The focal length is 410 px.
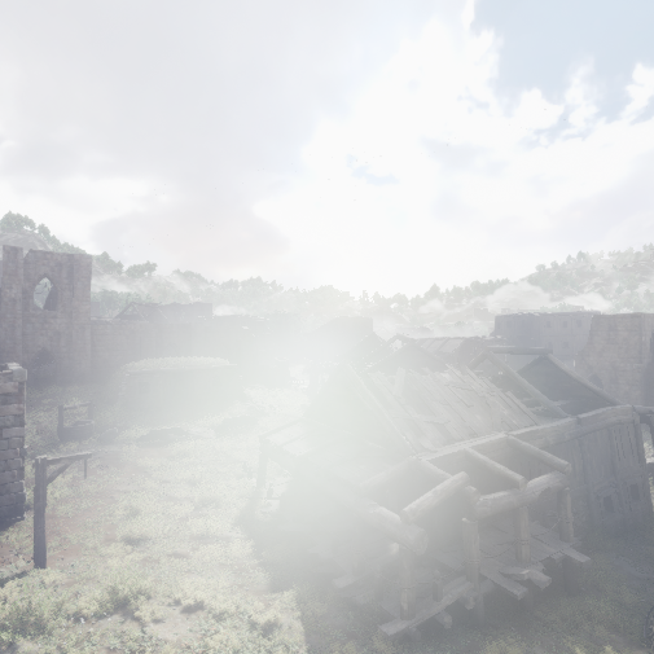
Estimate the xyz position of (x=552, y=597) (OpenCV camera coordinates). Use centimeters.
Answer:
(760, 913, 1396)

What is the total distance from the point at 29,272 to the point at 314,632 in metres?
34.8

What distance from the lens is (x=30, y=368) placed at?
3343cm

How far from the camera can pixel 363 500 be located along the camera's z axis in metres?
13.4

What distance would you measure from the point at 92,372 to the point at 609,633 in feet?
123

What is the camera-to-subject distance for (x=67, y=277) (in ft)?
115

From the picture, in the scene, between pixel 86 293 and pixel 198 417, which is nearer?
pixel 198 417

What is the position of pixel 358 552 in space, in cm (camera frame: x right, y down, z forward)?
(100, 716, 1323)

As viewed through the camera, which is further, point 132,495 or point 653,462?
point 653,462

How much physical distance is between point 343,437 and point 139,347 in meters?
27.4

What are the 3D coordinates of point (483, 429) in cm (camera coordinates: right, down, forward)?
(653, 427, 1717)

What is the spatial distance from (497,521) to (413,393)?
5.76 meters

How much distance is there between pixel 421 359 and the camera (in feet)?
110

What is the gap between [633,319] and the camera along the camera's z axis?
3755 cm

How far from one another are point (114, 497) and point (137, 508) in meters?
2.04

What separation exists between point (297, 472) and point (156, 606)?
22.9 feet

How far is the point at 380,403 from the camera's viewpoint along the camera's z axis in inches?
671

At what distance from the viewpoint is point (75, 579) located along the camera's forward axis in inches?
493

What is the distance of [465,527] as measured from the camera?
12368 mm

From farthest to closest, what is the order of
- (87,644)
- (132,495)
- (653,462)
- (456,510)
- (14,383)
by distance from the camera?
(653,462), (132,495), (14,383), (456,510), (87,644)

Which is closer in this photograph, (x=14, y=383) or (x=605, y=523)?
(x=14, y=383)

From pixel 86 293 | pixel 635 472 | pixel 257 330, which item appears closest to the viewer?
pixel 635 472

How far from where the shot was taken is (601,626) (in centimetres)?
1214
